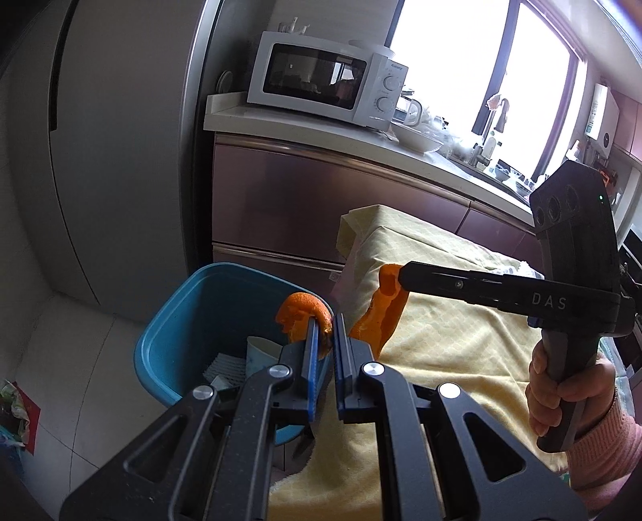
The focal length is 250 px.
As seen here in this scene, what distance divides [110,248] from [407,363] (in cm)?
81.5

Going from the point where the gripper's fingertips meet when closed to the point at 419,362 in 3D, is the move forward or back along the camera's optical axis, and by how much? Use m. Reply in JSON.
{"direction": "forward", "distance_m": 0.070}

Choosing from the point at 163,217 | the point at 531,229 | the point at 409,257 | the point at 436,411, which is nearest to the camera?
the point at 436,411

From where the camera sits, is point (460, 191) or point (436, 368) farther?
point (460, 191)

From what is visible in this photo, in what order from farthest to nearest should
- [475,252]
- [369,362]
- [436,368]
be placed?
[475,252] > [436,368] > [369,362]

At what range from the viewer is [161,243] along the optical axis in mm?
553

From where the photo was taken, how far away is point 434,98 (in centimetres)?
98.9

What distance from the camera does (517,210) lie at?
0.64 m

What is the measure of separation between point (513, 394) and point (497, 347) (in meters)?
0.07

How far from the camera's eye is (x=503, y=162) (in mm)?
1131

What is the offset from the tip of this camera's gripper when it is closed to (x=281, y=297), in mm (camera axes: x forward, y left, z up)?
(186, 55, -15)

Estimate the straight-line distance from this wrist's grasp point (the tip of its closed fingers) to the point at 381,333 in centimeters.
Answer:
4.9

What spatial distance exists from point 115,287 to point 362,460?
93.1cm

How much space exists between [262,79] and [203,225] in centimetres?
47.1

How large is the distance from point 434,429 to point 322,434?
13.8cm

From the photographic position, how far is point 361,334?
0.520 ft

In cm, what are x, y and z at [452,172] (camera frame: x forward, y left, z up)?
(58.2, -35.2, 24.0)

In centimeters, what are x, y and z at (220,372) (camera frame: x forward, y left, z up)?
(32.0, 15.4, -16.9)

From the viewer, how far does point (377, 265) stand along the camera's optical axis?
0.978 feet

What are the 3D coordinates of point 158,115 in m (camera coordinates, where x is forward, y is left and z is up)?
(0.355, 0.336, 0.295)

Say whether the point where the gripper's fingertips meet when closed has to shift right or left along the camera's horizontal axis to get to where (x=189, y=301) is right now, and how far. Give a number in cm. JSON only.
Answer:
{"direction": "left", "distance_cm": 16.6}

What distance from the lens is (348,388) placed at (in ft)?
0.24

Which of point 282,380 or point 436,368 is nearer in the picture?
point 282,380

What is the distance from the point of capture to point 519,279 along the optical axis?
95mm

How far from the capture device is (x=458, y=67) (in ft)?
2.82

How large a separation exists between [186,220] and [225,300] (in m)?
0.35

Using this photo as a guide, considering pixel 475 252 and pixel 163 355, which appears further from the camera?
pixel 475 252
